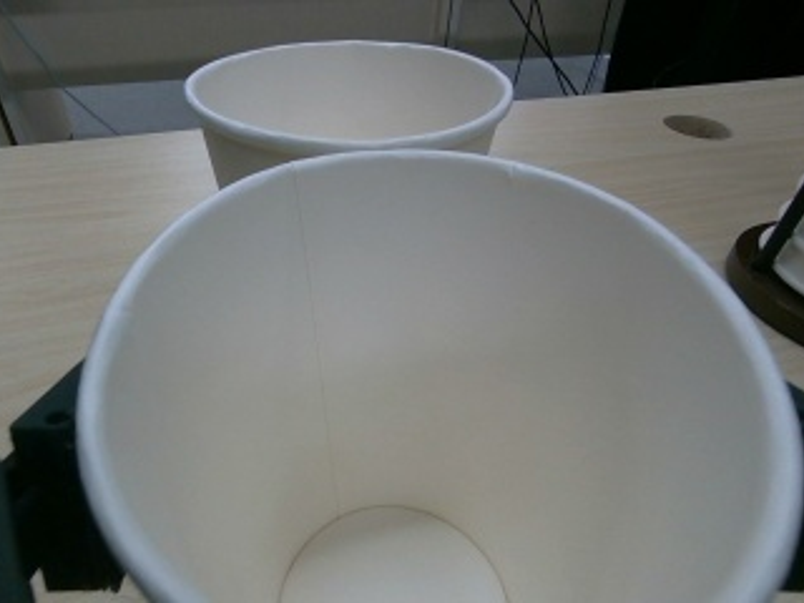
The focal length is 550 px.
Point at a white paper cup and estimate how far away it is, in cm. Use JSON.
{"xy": [425, 415], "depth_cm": 13.3}
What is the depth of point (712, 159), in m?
0.376
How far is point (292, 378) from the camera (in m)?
0.113
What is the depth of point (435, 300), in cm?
11.1
